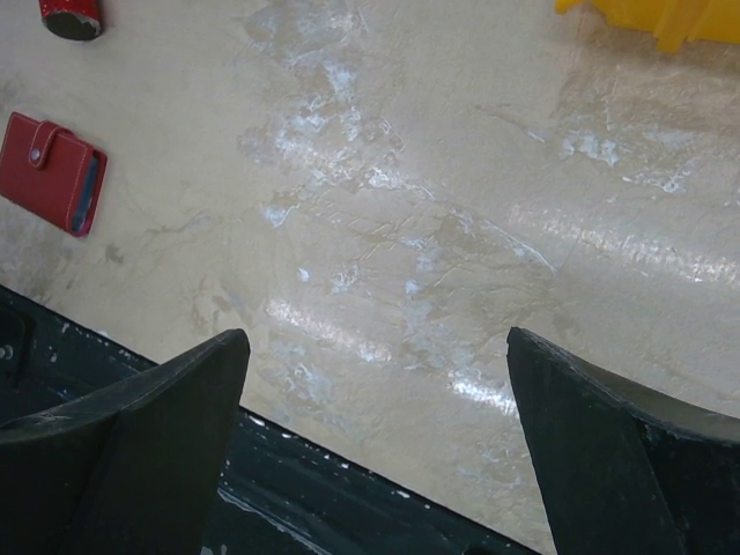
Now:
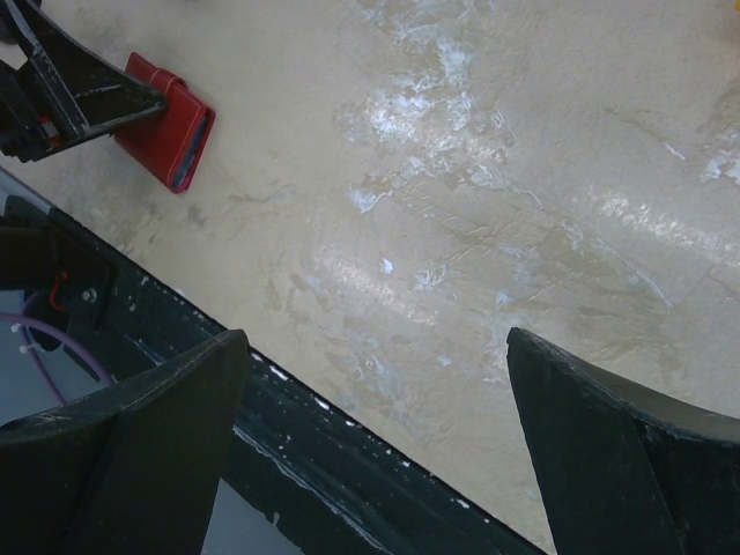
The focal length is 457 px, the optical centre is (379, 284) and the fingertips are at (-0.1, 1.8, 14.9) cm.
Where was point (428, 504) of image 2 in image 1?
[371, 502]
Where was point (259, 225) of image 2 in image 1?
[178, 254]
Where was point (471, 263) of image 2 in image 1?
[379, 259]
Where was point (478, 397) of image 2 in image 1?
[402, 386]
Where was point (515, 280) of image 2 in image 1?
[420, 269]
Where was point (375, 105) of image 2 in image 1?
[275, 127]
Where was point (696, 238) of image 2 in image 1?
[565, 208]
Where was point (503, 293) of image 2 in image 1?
[411, 282]
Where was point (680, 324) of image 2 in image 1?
[565, 285]
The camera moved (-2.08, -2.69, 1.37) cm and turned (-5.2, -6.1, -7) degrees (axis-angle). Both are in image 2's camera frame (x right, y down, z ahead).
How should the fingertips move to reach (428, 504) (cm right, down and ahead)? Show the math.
In image 1: (371, 502)
Lens distortion: small
Without the rotation = (371, 502) rotated by (5.2, 6.1, 7) degrees = (396, 454)
Parallax in y = 454 − 504 = -50 px
Pixels from centre = 454 − 284 = 170 px
Depth = (focal length × move down − pixels from centre × move ahead) ÷ parallax = (457 × (-2.69) − 170 × 1.37) ÷ (-50) = (-1229.33 − 232.9) ÷ (-50) = -1462.23 ÷ (-50) = 29.2 cm
Right of the camera ≈ 3.2 cm
Down from the camera ≈ 14.2 cm
Offset = (right, down, depth) − fingertips = (3.2, 14.2, 29.2) − (-0.1, 1.8, 14.9) = (3.3, 12.4, 14.3) cm
Is that point where the fingertips would close? no
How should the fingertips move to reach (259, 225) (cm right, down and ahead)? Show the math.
In image 1: (178, 254)
Lens distortion: small
Without the rotation = (178, 254) rotated by (5.2, 6.1, 7) degrees = (239, 193)
Parallax in y = 193 − 225 = -32 px
Pixels from centre = 193 − 284 = -91 px
Depth = (focal length × move down − pixels from centre × move ahead) ÷ parallax = (457 × (-2.69) − (-91) × 1.37) ÷ (-32) = (-1229.33 − (-124.67)) ÷ (-32) = -1104.66 ÷ (-32) = 34.5 cm
Right of the camera = (x − centre x) × depth ÷ focal length = (259 − 379) × 34.5 ÷ 457 = -9.1 cm
Down from the camera = (y − centre y) × depth ÷ focal length = (225 − 284) × 34.5 ÷ 457 = -4.5 cm
Offset = (right, down, depth) − fingertips = (-9.1, -4.5, 34.5) − (-0.1, 1.8, 14.9) = (-9.0, -6.3, 19.6) cm
Is that point where the fingertips would close? no
